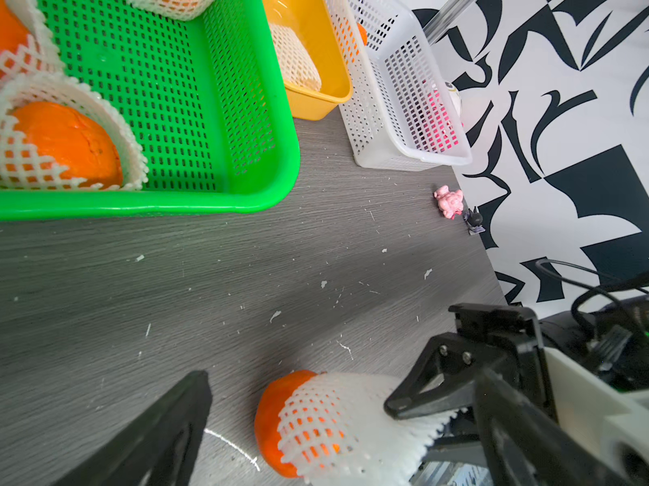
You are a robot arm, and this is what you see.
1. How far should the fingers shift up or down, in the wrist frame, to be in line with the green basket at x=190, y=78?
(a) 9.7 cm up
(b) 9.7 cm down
a
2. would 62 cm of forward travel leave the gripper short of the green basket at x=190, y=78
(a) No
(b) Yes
a
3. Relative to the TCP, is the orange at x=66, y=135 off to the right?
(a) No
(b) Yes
a
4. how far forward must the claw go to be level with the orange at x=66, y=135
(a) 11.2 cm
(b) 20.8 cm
a
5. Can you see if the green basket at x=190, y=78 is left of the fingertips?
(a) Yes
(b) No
a
